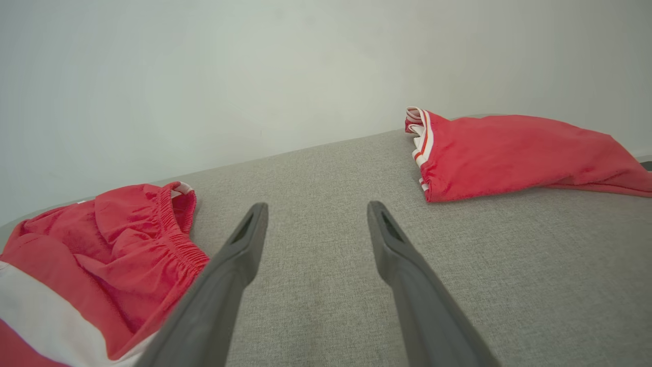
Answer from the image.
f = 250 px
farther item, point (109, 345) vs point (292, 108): point (292, 108)
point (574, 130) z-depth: 278 mm
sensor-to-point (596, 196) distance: 212 mm
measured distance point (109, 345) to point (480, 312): 238 mm
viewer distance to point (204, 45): 480 mm
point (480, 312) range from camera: 156 mm
